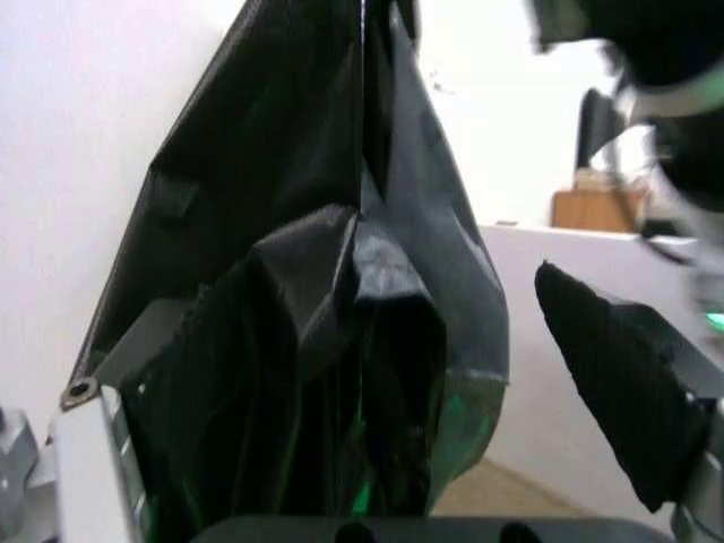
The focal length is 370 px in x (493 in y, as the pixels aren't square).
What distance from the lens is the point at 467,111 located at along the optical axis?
39.01 inches

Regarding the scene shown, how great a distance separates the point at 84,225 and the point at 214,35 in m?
0.23

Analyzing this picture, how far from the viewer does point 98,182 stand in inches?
15.25

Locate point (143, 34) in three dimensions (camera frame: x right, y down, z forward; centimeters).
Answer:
(-24.2, -20.1, 40.7)

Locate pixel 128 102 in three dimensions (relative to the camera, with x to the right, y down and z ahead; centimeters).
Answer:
(-25.5, -14.3, 40.2)

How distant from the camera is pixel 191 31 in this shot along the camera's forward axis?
446mm

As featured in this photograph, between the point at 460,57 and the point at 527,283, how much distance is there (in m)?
0.48

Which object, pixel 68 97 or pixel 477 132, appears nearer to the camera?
pixel 68 97

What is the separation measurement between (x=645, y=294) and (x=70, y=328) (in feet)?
2.64

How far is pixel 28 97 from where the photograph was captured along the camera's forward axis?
34.2 centimetres

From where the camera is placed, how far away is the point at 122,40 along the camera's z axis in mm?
393

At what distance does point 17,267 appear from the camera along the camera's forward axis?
34.5 cm

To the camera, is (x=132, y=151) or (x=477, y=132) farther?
(x=477, y=132)

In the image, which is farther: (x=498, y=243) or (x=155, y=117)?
(x=498, y=243)

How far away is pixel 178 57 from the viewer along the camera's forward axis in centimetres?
43.6

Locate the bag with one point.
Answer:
(339,284)

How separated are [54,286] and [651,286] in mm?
817

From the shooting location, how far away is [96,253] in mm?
391
